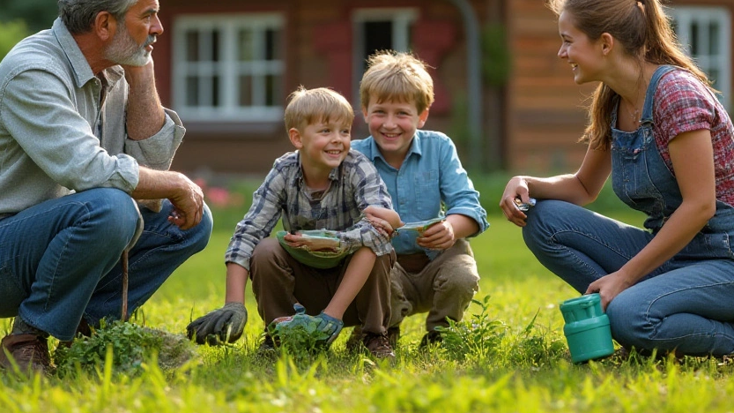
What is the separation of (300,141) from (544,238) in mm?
985

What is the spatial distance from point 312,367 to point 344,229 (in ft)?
3.51

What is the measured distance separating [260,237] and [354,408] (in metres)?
1.41

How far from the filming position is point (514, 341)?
4.32 m

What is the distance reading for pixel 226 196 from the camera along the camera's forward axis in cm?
1230

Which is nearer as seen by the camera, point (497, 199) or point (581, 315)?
point (581, 315)

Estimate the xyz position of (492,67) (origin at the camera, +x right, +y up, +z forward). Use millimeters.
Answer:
(1404, 1558, 13478)

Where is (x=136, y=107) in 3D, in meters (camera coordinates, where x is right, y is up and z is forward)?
(-0.86, 0.37, 4.47)

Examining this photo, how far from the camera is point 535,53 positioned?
13912mm

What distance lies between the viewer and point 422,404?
123 inches

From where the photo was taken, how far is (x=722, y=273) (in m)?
4.18

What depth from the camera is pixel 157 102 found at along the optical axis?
178 inches

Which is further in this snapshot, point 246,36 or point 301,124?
point 246,36

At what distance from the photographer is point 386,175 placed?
4844 mm

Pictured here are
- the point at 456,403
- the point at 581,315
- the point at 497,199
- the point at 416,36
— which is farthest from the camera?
the point at 416,36

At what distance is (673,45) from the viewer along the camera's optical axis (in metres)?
4.35

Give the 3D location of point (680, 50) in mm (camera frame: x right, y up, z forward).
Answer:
(1154, 572, 4428)

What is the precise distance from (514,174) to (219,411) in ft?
34.0

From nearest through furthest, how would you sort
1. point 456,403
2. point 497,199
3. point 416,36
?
point 456,403
point 497,199
point 416,36

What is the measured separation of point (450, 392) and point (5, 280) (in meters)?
1.65

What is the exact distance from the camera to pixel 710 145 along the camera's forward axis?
406cm

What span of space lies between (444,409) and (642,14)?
186 centimetres

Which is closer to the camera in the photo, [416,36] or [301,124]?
[301,124]
